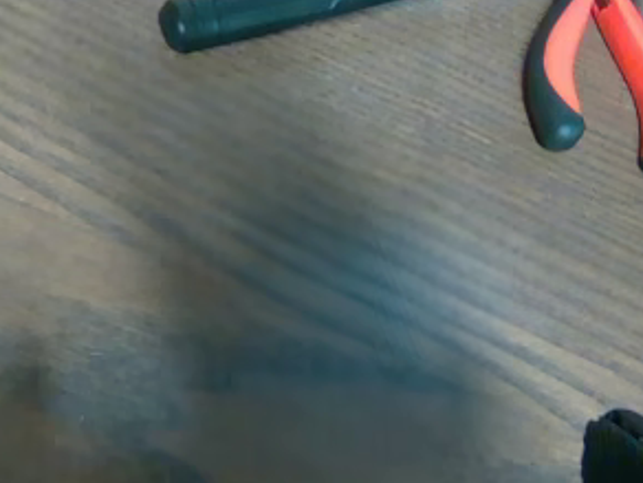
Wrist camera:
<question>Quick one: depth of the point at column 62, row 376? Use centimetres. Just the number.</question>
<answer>16.8</answer>
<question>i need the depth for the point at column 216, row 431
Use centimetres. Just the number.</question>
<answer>17.4</answer>
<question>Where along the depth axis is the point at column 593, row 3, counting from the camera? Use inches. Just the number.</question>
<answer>10.2</answer>
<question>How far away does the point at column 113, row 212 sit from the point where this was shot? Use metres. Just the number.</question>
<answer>0.187</answer>
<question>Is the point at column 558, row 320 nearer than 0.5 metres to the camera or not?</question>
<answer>yes</answer>
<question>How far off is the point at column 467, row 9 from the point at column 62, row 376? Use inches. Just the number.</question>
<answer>7.0</answer>
